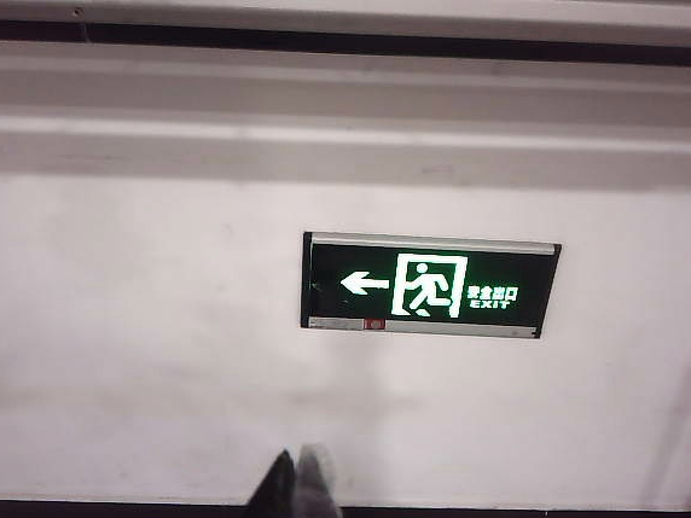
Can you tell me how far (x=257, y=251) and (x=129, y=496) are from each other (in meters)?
0.57

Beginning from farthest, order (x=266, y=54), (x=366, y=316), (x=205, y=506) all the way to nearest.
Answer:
1. (x=205, y=506)
2. (x=366, y=316)
3. (x=266, y=54)

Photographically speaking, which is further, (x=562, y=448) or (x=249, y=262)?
(x=562, y=448)

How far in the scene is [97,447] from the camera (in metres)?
0.97

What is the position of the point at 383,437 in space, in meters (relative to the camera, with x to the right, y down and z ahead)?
(0.067, 0.315, 0.975)

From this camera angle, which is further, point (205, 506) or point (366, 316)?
point (205, 506)

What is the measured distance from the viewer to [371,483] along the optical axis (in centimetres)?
102.6

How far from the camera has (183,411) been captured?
93.8 centimetres

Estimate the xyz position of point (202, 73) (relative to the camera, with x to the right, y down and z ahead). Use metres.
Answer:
(-0.180, -0.234, 0.689)

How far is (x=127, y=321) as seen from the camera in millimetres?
854

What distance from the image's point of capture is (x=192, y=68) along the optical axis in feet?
2.25

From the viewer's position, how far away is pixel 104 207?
76.7cm

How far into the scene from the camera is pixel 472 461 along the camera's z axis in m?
1.01

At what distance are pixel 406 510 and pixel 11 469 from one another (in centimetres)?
72.3

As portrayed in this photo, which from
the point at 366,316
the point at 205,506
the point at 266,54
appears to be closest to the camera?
the point at 266,54

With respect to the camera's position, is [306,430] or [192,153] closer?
[192,153]

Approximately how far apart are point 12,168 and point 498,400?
81.9cm

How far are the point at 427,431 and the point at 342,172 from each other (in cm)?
49.7

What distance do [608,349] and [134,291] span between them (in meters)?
0.75

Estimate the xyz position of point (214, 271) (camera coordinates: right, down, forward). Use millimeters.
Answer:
(-195, 18, 817)

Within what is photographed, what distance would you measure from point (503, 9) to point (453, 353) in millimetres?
637

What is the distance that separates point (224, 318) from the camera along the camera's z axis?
2.805 feet

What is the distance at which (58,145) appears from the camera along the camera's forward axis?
28.59 inches
